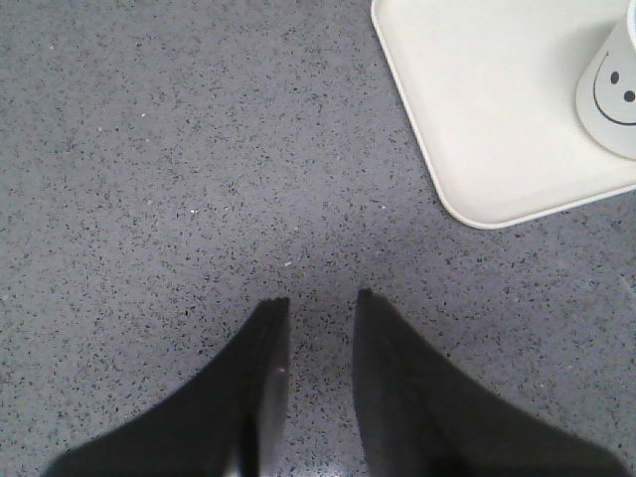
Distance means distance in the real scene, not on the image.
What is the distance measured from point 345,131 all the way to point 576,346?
21.3 cm

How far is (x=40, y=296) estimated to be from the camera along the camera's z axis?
0.347 metres

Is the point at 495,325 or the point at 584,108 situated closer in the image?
the point at 495,325

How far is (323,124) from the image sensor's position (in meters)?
0.374

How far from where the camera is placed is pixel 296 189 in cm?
35.8

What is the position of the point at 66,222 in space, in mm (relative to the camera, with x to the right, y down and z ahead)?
(-187, 4, 364)

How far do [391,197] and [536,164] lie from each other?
105 mm

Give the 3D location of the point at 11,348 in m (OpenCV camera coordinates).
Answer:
(-0.211, 0.090, 0.337)

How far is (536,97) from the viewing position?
14.35 inches

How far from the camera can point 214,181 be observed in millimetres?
366

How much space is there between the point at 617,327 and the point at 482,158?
0.456 feet

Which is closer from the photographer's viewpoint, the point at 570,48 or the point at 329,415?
the point at 329,415

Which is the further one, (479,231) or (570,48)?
(570,48)

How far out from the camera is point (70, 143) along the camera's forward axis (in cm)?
38.6

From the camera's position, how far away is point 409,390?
0.077 meters

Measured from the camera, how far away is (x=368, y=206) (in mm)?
350

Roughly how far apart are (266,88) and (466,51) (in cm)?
15.9
